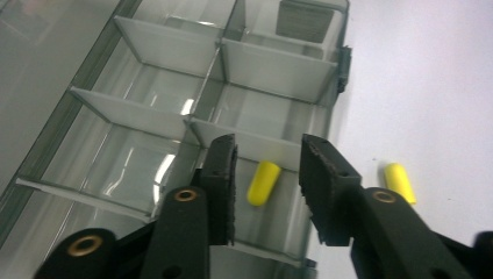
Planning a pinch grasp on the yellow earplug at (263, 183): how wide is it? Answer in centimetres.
Around 1.1 centimetres.
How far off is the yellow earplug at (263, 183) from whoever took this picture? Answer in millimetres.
Around 138 millimetres.
